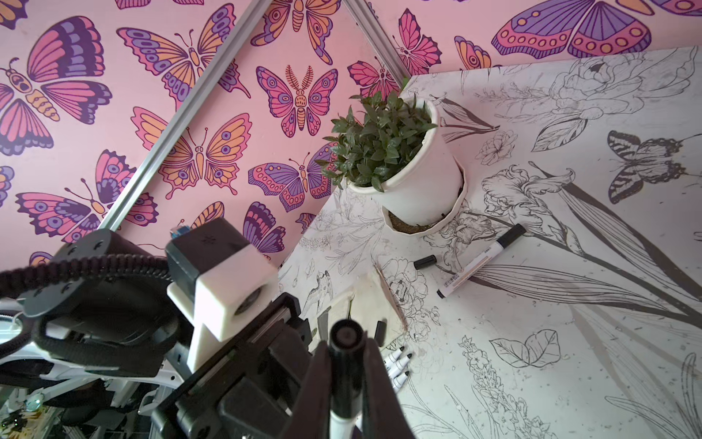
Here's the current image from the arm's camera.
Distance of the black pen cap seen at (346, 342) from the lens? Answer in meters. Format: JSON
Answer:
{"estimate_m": 0.082}
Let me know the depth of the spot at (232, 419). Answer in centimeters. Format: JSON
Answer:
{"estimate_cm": 13.0}
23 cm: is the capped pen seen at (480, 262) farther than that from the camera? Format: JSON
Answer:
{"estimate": true}
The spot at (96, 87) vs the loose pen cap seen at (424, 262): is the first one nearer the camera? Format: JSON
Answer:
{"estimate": false}
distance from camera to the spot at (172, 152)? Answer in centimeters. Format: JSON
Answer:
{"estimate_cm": 57.8}
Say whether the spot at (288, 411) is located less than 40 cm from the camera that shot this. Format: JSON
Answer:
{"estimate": true}
